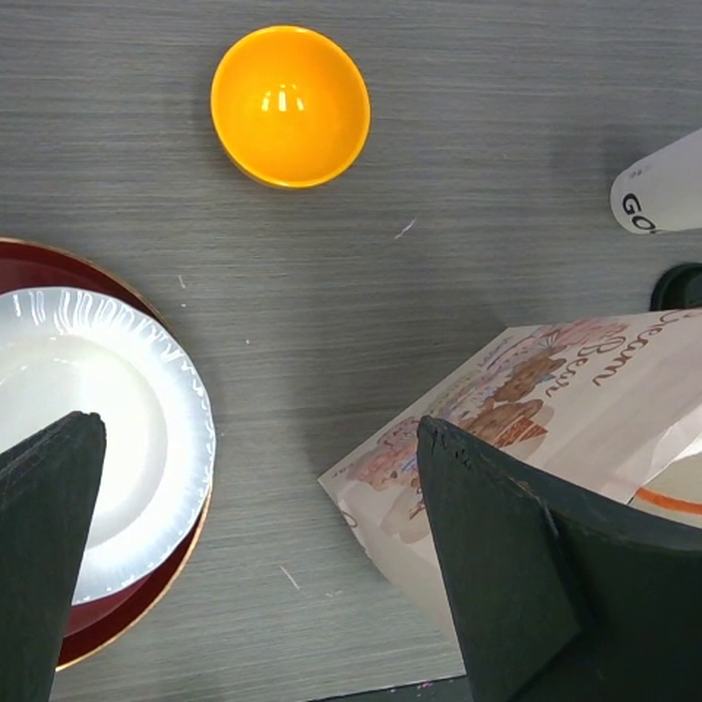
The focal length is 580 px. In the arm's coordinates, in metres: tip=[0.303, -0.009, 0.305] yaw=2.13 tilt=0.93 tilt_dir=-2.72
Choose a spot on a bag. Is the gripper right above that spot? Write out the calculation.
Bag: pixel (607, 401)
Going straight down, the gripper lands at: (197, 396)
Gap right in the picture ≈ 0.173 m
Gap up in the picture ≈ 0.001 m
Picture right, in the arm's axes = (cos(yaw), sin(yaw)) = (cos(2.13), sin(2.13)) = (-0.531, 0.848)
Picture up, in the arm's axes = (-sin(yaw), cos(yaw)) = (-0.848, -0.531)
Move = gap right × picture right + gap up × picture up = 0.173 × (-0.531, 0.848) + 0.001 × (-0.848, -0.531) = (-0.093, 0.146) m
Target = tip + move = (0.303, -0.009) + (-0.093, 0.146) = (0.210, 0.137) m
Length of the move = √((-0.093)² + 0.146²) = 0.173 m
Lined up (within 0.02 m)? 0.173 ≥ 0.02, so no
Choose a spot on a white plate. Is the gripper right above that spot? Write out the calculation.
White plate: pixel (34, 354)
Going straight down, the gripper lands at: (197, 396)
Gap right in the picture ≈ -0.110 m
Gap up in the picture ≈ 0.028 m
Picture right, in the arm's axes = (cos(yaw), sin(yaw)) = (cos(2.13), sin(2.13)) = (-0.531, 0.848)
Picture up, in the arm's axes = (-sin(yaw), cos(yaw)) = (-0.848, -0.531)
Move = gap right × picture right + gap up × picture up = -0.110 × (-0.531, 0.848) + 0.028 × (-0.848, -0.531) = (0.035, -0.108) m
Target = tip + move = (0.303, -0.009) + (0.035, -0.108) = (0.338, -0.117) m
Length of the move = √(0.035² + (-0.108)²) = 0.114 m
Lined up (within 0.02 m)? 0.114 ≥ 0.02, so no
